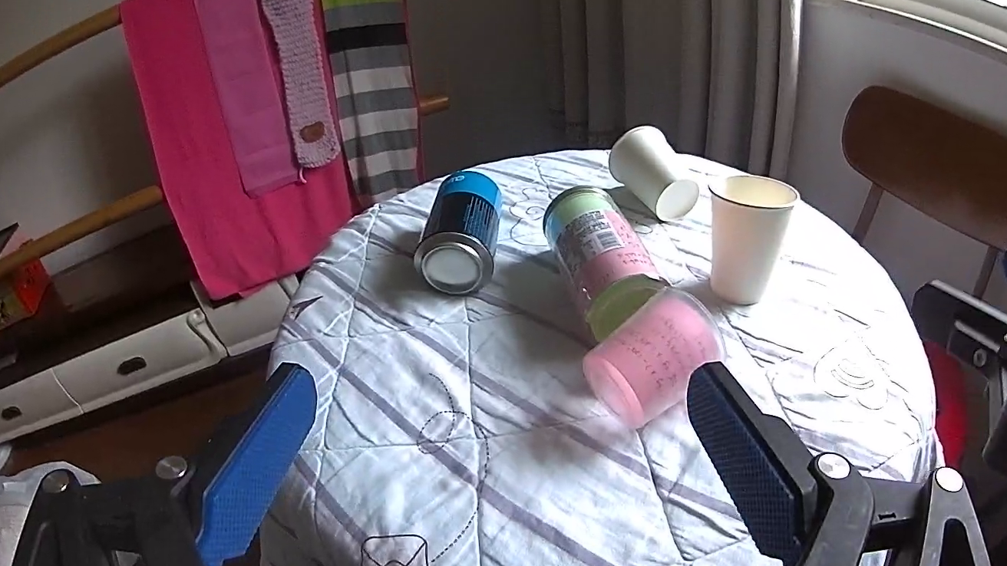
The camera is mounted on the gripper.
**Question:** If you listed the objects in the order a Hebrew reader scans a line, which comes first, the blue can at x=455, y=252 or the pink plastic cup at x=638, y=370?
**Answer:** the pink plastic cup

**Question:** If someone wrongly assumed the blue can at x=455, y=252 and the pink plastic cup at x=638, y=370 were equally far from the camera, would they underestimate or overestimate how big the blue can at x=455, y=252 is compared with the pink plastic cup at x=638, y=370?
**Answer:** underestimate

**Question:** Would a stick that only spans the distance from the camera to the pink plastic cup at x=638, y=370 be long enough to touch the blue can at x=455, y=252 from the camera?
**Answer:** no

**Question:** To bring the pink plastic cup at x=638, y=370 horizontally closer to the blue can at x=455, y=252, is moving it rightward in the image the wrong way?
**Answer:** yes

